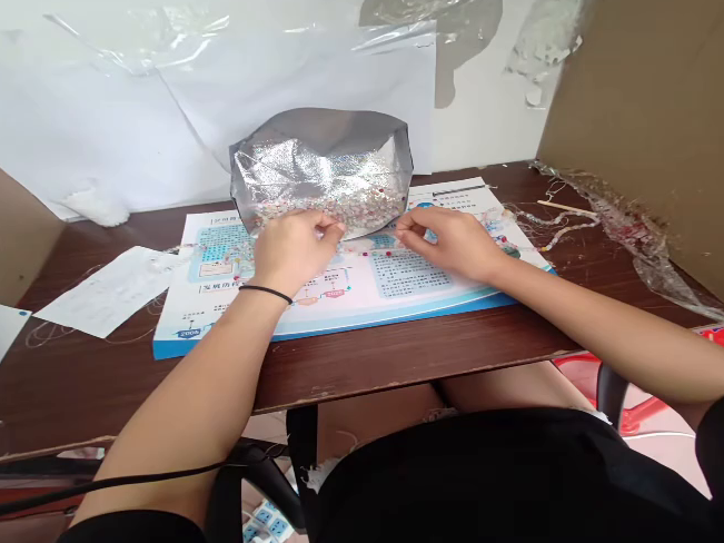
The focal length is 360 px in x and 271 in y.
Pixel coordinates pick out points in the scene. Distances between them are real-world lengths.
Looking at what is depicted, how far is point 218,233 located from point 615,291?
481mm

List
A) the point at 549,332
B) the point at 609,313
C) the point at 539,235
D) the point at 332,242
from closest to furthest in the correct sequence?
the point at 609,313, the point at 549,332, the point at 332,242, the point at 539,235

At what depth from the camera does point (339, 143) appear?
45.4cm

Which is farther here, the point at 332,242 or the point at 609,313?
the point at 332,242

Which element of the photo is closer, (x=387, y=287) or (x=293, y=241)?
(x=293, y=241)

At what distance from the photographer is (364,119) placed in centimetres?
41.8

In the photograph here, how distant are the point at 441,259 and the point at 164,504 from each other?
313 mm

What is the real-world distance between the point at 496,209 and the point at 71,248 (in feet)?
1.814

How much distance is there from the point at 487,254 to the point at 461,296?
0.230 feet

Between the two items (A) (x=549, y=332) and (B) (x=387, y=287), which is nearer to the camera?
(A) (x=549, y=332)

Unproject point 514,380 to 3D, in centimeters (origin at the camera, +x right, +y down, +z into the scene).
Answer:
(20.1, 19.2, 43.4)

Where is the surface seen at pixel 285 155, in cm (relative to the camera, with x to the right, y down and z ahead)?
(-8.8, -18.2, 45.8)

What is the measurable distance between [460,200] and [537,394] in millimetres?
357

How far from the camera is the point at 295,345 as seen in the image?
13.55 inches

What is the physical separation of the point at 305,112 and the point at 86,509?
1.506 feet

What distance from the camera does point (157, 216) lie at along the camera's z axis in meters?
0.565

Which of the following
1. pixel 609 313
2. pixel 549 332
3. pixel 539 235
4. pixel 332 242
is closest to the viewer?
pixel 609 313

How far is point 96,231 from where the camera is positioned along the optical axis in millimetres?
545

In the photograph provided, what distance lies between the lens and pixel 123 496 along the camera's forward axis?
22.2 centimetres

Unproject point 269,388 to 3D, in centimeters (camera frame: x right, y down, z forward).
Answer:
(-8.3, 14.1, 31.8)

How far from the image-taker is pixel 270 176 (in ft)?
1.546

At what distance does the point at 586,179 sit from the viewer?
45.8cm

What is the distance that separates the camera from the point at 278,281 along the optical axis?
325mm
